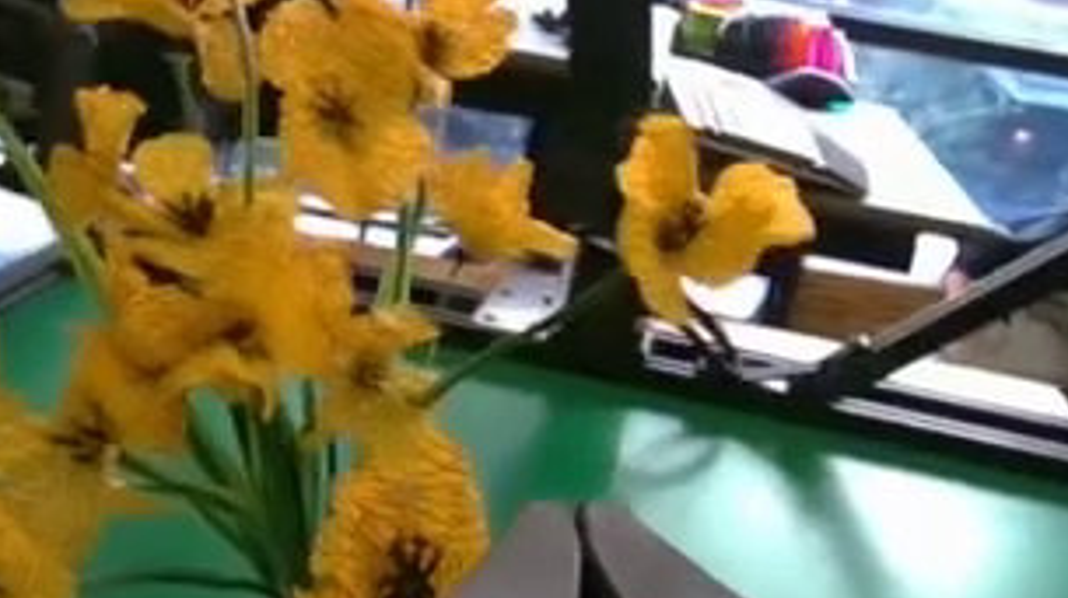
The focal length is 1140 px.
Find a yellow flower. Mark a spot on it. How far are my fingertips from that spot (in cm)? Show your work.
Where the fingertips would meet: pixel (578, 558), depth ≈ 11.0 cm
Yellow flower: pixel (691, 236), depth ≈ 15.7 cm
Forward = object depth - fingertip depth = 15.7 - 11.0 = 4.7 cm
Right of the fingertips ≈ 2.0 cm
Down from the fingertips ≈ -3.6 cm
Distance = √(forward² + right² + down²) = √(4.7² + 2.0² + (-3.6)²) = 6.2 cm
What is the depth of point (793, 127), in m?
1.282
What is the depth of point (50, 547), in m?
0.160
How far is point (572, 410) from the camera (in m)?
0.723
